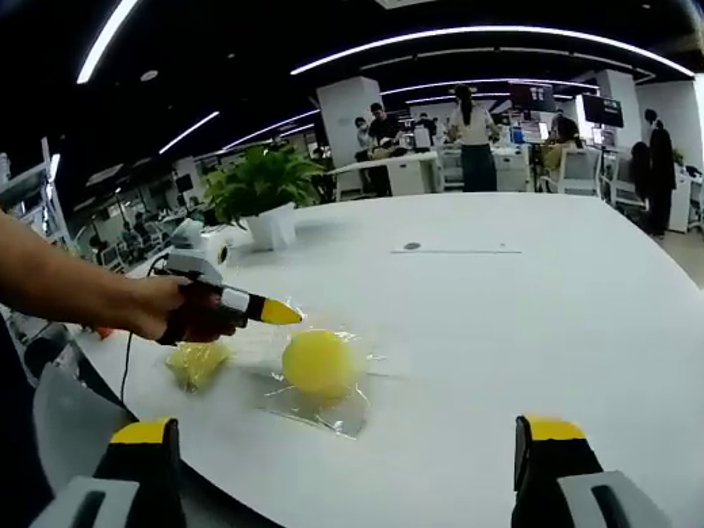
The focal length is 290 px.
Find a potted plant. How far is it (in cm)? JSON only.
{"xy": [261, 190], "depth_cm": 70.5}
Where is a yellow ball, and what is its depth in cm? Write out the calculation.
Pixel: (320, 368)
Edge pixels: (283, 364), (354, 364)
Apparent span = 354 - 283 = 71 px
Real span ~ 8.0 cm
Depth = focal length * real span / apparent span = 290 * 8.0 / 71 = 32.7 cm
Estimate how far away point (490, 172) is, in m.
2.23
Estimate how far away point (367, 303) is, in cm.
47.8
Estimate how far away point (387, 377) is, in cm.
32.5
